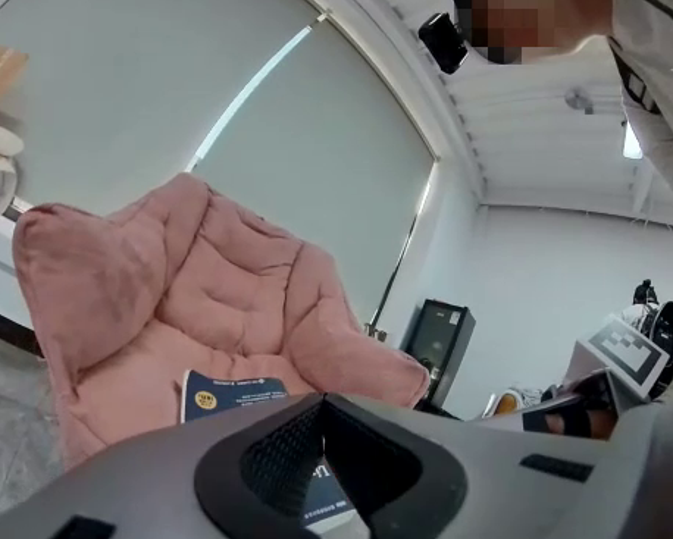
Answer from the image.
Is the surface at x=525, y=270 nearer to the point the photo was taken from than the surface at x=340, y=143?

No

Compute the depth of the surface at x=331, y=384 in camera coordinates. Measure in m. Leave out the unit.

0.38

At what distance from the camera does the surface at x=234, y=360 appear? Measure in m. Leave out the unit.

0.46

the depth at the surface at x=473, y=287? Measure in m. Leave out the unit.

2.44

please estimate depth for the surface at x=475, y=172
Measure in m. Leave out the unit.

2.35

